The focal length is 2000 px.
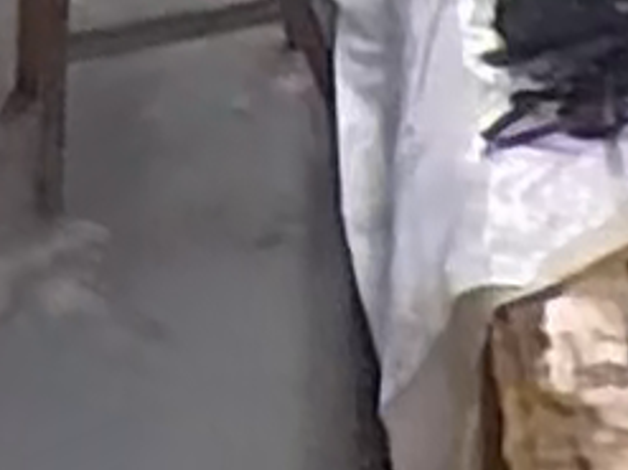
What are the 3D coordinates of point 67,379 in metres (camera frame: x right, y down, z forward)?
(-0.254, 0.150, 2.103)

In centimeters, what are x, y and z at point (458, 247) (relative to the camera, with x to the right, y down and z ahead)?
(5.9, 0.5, 81.3)

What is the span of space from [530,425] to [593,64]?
0.266 m

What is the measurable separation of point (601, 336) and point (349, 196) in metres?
0.656

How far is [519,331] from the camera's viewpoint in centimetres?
75.8

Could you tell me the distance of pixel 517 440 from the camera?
0.685m

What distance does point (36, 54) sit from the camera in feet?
8.197

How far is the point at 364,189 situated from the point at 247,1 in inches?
46.76

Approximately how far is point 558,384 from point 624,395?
0.104 feet

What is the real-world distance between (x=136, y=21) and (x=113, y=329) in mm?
452

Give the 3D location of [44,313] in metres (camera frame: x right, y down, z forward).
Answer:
(-0.290, 0.085, 2.197)

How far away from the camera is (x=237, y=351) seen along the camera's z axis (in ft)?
6.702

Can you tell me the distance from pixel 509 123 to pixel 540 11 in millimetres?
117

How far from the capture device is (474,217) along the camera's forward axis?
829 mm

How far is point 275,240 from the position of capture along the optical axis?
2234 mm

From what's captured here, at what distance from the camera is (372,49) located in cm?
142.2

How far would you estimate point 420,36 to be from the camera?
1.020 metres

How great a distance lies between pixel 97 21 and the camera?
2.529 meters
